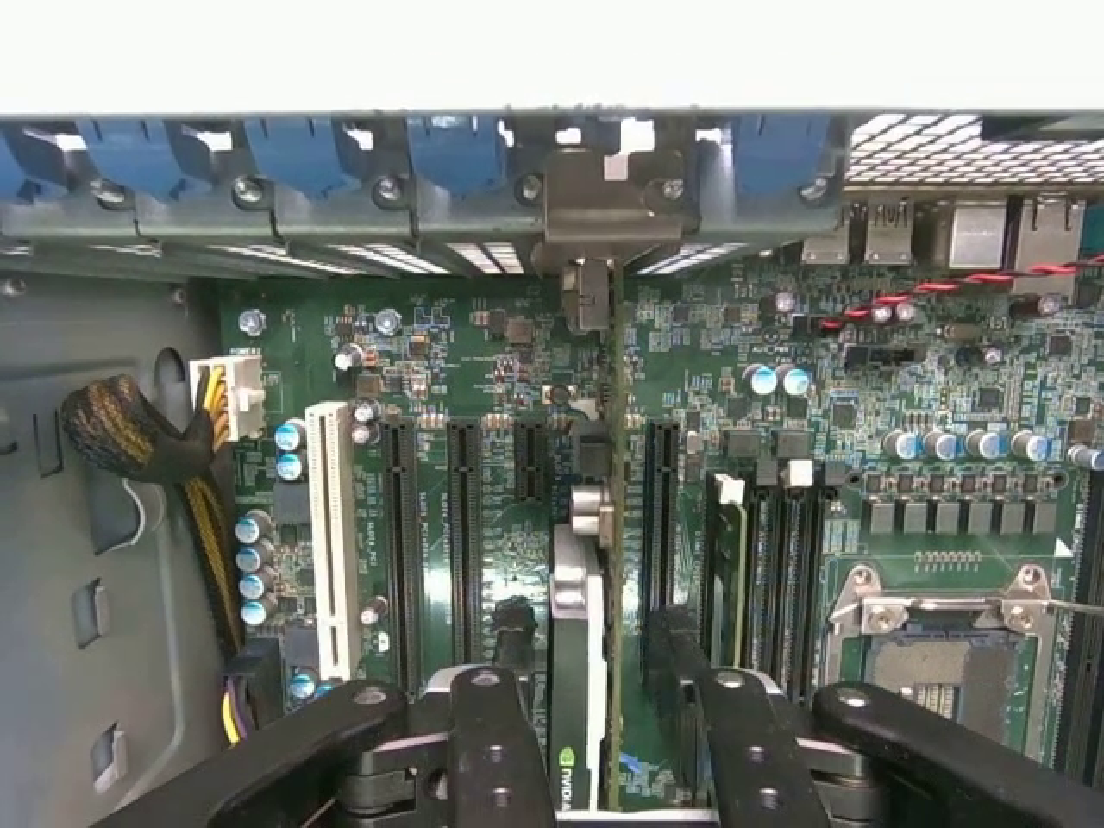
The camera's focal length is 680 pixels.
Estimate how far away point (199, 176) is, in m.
0.09
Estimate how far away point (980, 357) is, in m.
0.20
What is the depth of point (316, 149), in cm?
8.5
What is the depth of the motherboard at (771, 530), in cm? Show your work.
True span ≈ 27.2 cm
Endpoints: (238, 554), (1085, 516)
Span in pixels = √((1085 − 238)² + (554 − 516)²) = 848 px
Depth = focal length × true span ÷ span in pixels = 680 × 27.2 ÷ 848 = 21.8 cm
